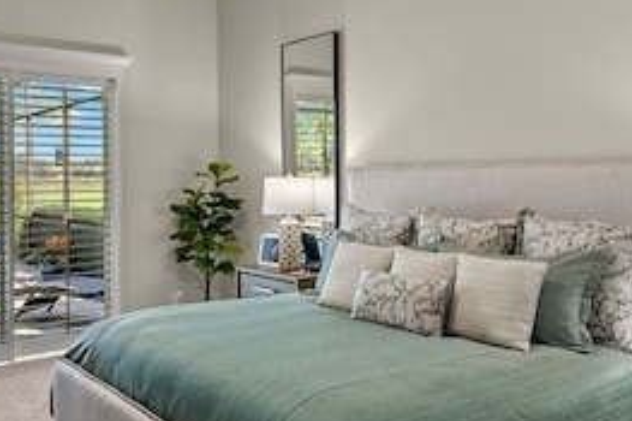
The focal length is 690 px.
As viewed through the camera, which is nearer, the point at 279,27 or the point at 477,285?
the point at 477,285

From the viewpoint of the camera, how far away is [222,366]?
2.39 m

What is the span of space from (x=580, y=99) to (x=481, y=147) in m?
0.57

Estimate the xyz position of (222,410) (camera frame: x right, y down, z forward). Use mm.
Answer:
(-308, 630, 2187)

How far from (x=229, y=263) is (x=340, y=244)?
6.25 feet

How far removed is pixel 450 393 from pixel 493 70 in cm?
214

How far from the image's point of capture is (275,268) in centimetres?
470

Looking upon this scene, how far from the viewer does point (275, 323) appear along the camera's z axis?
300cm

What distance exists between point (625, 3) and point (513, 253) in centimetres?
125

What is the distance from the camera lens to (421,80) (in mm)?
4120

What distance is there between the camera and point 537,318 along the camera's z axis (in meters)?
2.87

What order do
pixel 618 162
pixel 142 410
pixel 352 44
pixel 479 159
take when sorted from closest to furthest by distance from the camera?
pixel 142 410
pixel 618 162
pixel 479 159
pixel 352 44

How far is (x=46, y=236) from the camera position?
4779 millimetres

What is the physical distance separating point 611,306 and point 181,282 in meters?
3.54

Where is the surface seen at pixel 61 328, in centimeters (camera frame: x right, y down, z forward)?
(-191, 87, 495)

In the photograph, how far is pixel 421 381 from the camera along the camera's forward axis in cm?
222

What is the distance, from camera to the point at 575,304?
2834 millimetres

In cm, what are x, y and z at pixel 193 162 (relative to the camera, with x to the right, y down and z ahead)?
(-104, -41, 561)

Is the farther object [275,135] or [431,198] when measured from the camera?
[275,135]

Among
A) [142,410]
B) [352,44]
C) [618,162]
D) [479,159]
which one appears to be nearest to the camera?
[142,410]

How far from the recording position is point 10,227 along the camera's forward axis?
4562 mm

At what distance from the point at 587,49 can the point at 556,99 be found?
272 millimetres

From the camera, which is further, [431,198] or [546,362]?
[431,198]
